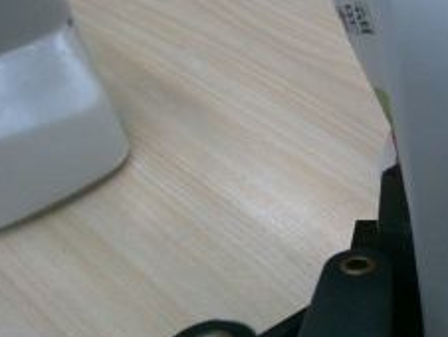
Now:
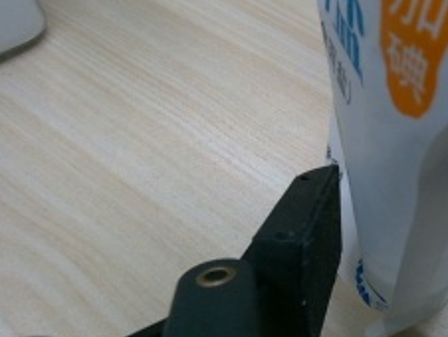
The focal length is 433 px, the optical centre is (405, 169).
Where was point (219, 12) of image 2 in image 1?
[289, 126]
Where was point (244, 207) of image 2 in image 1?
out of view
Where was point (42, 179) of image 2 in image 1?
[130, 331]
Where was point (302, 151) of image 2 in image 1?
hidden
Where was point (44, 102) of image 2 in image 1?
[129, 236]
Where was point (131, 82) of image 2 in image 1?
[210, 211]
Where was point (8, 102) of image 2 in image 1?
[96, 237]
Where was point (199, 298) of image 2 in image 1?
on the gripper
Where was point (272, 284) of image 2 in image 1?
on the gripper
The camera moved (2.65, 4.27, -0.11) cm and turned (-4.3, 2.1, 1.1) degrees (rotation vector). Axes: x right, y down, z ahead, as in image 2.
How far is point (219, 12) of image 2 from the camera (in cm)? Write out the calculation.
In image 1: (289, 126)
Lens distortion: small
Without the rotation = (289, 126) rotated by (4.3, -2.1, -1.1) degrees = (269, 95)
Shift in y = 95 - 12 = 83 px
Pixels from centre = 95 - 169 = -74 px
Depth = (focal length * move down - pixels from centre * move ahead) / shift = (433 * 4.27 - (-74) * (-0.11)) / 83 = (1848.91 - 8.14) / 83 = 1840.77 / 83 = 22.2 cm
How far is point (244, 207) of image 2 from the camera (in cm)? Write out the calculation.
In image 1: out of view, so can't triangulate
Depth by eye: about 15.2 cm
